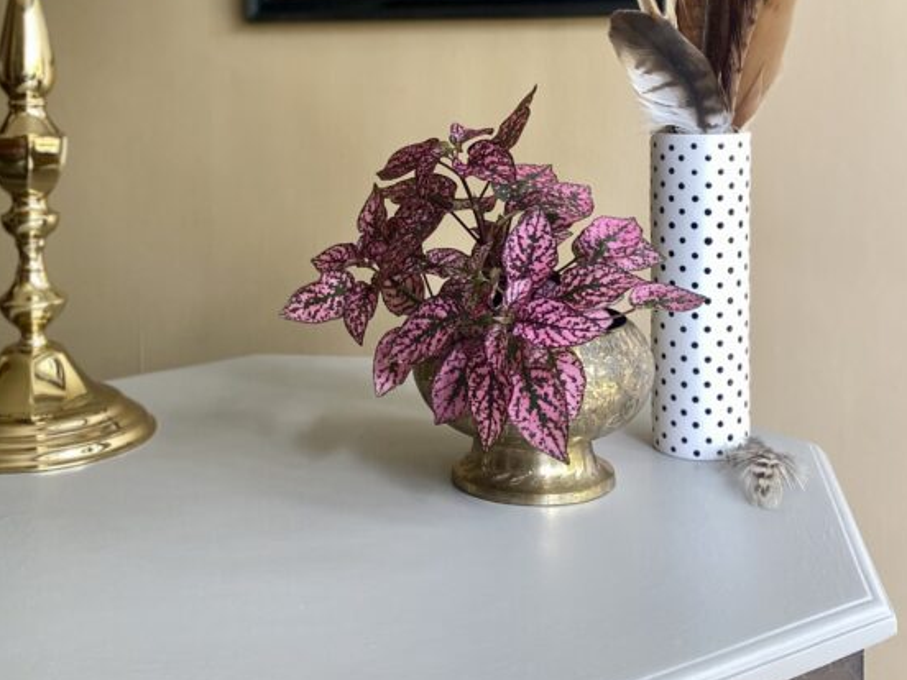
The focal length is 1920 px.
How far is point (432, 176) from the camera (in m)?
0.984
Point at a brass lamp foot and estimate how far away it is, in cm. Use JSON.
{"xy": [32, 419], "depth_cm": 105.1}
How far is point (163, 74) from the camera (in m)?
1.324
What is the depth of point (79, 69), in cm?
133.4
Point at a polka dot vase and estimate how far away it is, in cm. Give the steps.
Position in the image: (712, 273)
Endpoints: (702, 135), (702, 459)
Size in the image = 459 - 135 = 324 px
Actual size ≈ 17.5 cm
Distance from the camera = focal length × actual size / size in the image = 1920 × 17.5 / 324 = 103.7 cm
